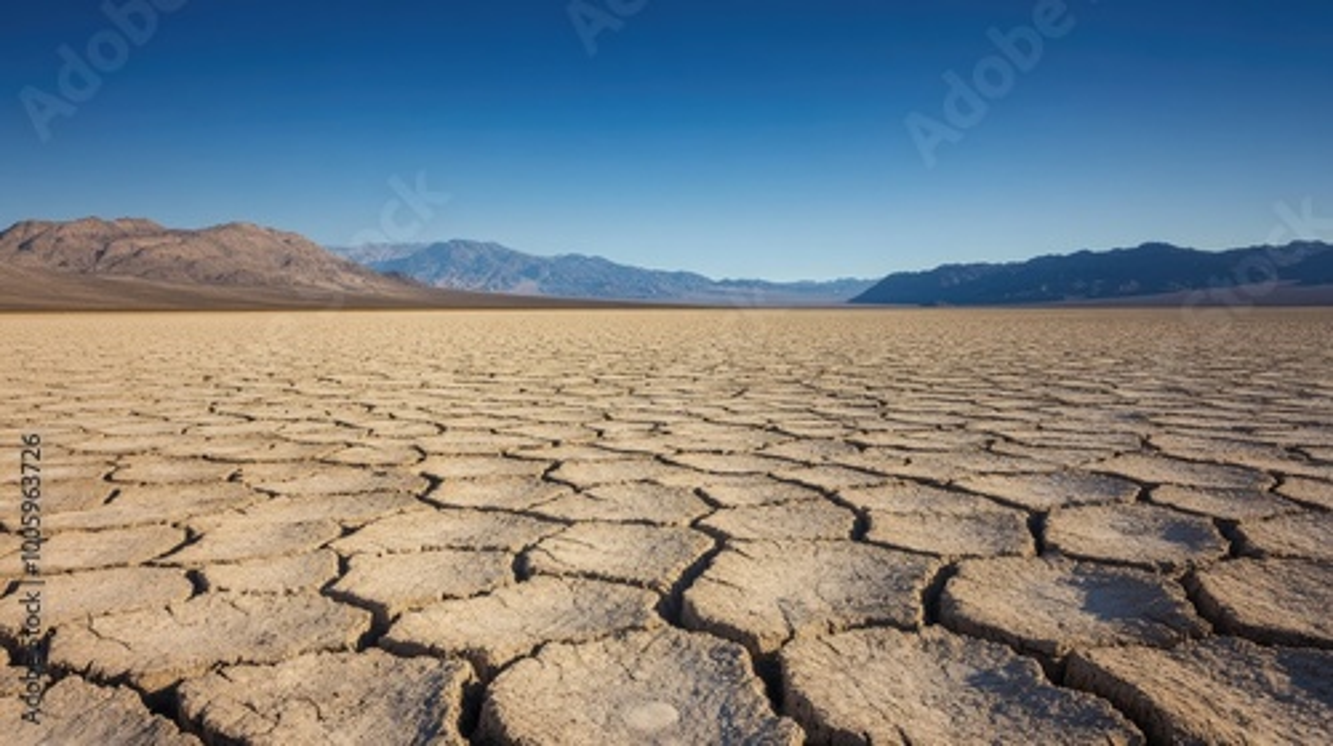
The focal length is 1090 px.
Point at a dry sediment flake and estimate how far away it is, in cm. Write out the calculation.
Pixel: (203, 638)
Edge pixels: (51, 654), (369, 619)
Size in the image = √((369 - 51)² + (654 - 619)²) = 320 px
Actual size ≈ 27.0 cm
Depth = focal length × actual size / size in the image = 1090 × 27.0 / 320 = 92.0 cm
